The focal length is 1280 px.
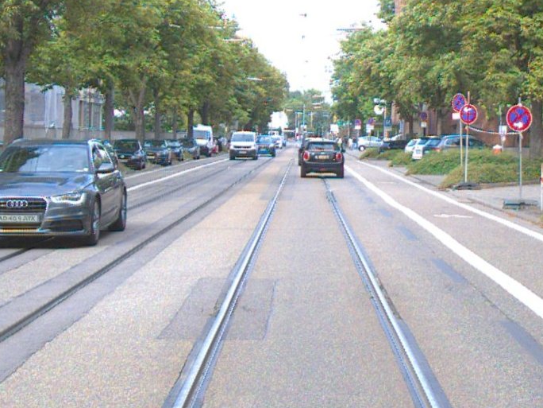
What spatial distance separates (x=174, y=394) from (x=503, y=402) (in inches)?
76.4

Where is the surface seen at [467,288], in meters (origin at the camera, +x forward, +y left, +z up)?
(13.36, -2.05, -0.83)

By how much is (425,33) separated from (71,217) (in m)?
53.6

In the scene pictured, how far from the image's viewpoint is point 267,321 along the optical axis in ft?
35.4

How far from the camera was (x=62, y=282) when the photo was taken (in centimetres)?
1358

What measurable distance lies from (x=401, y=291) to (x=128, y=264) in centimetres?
395

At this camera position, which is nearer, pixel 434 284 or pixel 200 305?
pixel 200 305

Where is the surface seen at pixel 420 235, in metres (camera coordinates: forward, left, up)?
(20.93, -2.43, -0.48)

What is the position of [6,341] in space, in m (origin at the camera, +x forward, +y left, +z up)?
(9.72, 1.98, -0.98)

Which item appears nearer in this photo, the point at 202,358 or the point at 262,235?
the point at 202,358

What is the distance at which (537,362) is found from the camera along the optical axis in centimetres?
894

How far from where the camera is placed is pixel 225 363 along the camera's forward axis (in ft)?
28.7

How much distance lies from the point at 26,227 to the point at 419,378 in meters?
10.6

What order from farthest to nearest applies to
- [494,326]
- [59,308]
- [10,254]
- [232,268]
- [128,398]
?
[10,254] > [232,268] > [59,308] > [494,326] > [128,398]

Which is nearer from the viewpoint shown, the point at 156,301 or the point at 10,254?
the point at 156,301

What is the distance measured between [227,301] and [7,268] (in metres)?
3.87

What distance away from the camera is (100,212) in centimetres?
1826

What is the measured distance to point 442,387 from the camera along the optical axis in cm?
800

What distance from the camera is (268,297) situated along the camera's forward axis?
12.4m

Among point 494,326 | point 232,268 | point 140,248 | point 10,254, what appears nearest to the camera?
point 494,326

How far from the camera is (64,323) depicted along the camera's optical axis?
1055 centimetres

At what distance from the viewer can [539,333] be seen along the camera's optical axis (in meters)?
10.4

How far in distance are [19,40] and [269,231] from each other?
1465 cm
